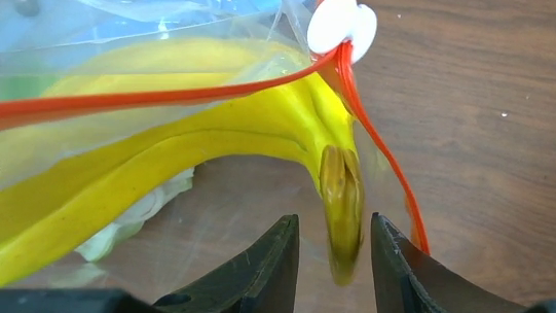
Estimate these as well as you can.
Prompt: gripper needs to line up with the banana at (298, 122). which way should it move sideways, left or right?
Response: left

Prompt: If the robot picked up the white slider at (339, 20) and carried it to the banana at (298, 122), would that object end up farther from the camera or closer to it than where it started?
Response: farther

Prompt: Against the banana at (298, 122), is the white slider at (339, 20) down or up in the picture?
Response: up

